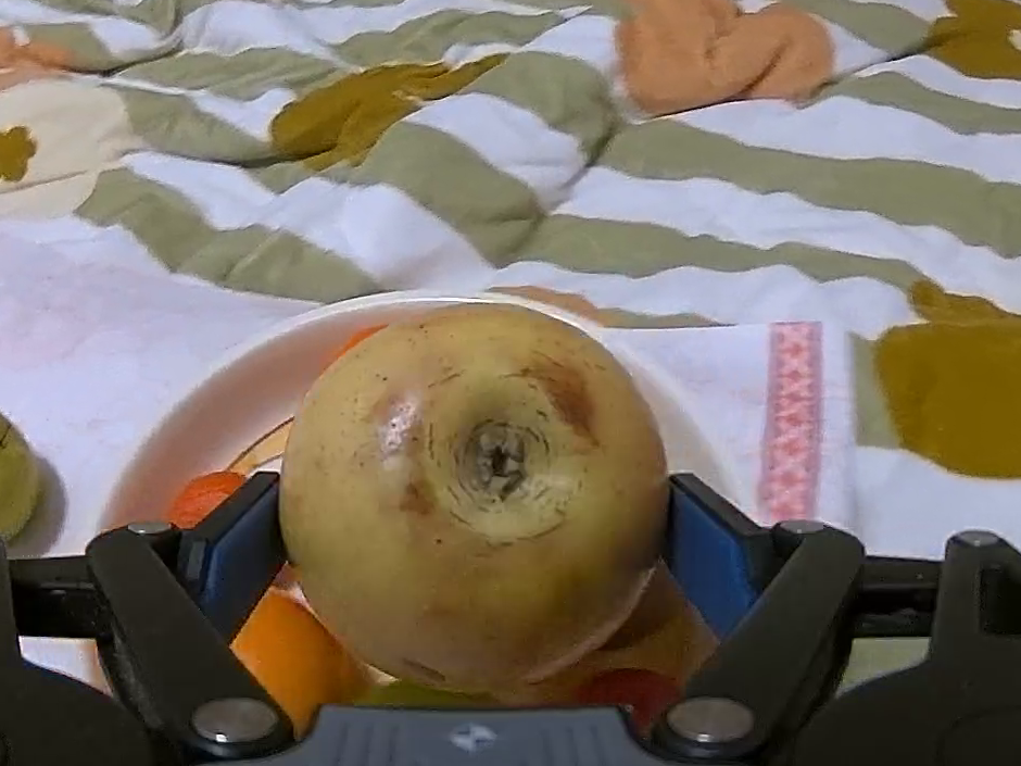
Check whether the width of the yellow apple at (473,505) is under 29 mm. Format: JSON
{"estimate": false}
